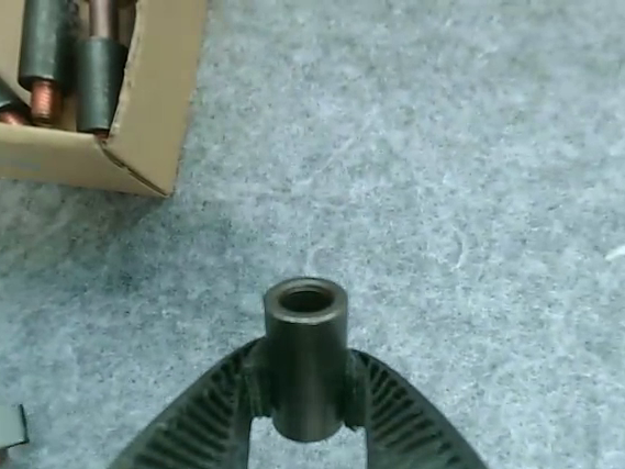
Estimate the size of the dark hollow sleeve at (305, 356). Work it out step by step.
True size ≈ 3.9 cm
Endpoints: (304, 277), (308, 441)
Size in pixels = √((308 - 304)² + (441 - 277)²) = 164 px
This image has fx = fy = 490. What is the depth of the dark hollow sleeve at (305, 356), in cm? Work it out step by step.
Depth = focal length × true size / size in pixels = 490 × 3.9 / 164 = 11.7 cm
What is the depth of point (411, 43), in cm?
18.4
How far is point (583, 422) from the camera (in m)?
0.163
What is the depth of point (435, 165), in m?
0.177
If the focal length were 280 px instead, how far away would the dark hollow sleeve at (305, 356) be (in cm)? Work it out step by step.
Depth = focal length × true size / size in pixels = 280 × 3.9 / 164 = 6.7 cm
